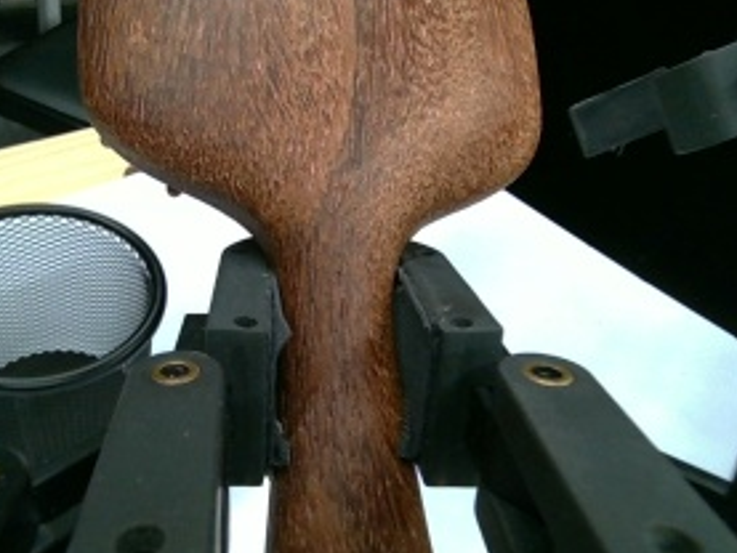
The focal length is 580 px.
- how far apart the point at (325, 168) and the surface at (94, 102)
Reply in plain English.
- Approximately 39 mm.
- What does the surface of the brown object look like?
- It has a wood grain with fine, dark streaks running along it.
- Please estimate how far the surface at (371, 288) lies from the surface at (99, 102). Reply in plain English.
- About 52 mm.
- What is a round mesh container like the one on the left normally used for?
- It is normally used for holding small items such as pens and pencils.
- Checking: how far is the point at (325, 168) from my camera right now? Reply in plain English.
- 89 mm from the camera.
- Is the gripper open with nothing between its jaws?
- No, it isn't.
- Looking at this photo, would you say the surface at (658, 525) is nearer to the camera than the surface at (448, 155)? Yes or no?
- Yes.
